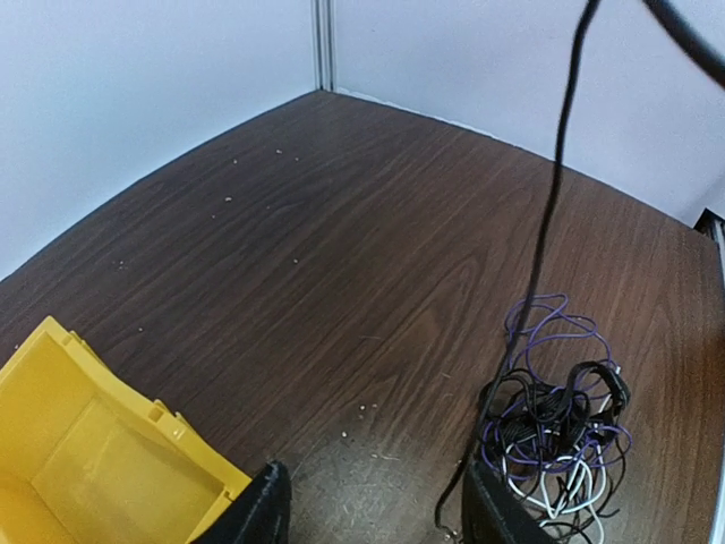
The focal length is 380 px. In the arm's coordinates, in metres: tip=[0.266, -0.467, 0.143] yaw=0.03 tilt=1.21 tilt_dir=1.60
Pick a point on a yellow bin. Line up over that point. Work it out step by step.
Yellow bin: pixel (102, 465)
Going straight down, the gripper lands at: (374, 536)
Offset right in the image ≈ -0.186 m
Offset up in the image ≈ 0.019 m
Image right, in the arm's axes = (cos(yaw), sin(yaw)) = (cos(0.03), sin(0.03)) = (1.000, 0.030)
Image up, in the arm's axes = (-sin(yaw), cos(yaw)) = (-0.030, 1.000)
Move = offset right × image right + offset up × image up = -0.186 × (1.000, 0.030) + 0.019 × (-0.030, 1.000) = (-0.187, 0.013) m
Goal = tip + move = (0.266, -0.467) + (-0.187, 0.013) = (0.079, -0.454) m
Distance to move = √((-0.187)² + 0.013²) = 0.187 m
Lined up before the move (within 0.02 m)? 0.187 ≥ 0.02, so no
